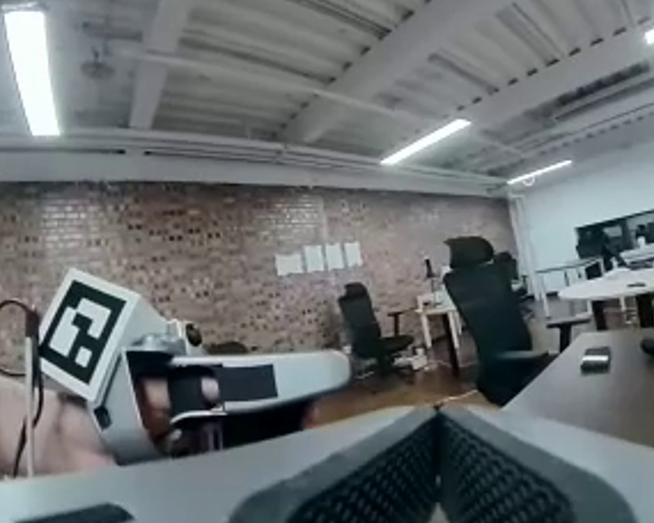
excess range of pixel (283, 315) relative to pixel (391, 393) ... 1.7 feet
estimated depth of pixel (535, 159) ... 16.2 feet
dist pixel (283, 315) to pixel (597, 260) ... 16.0 feet
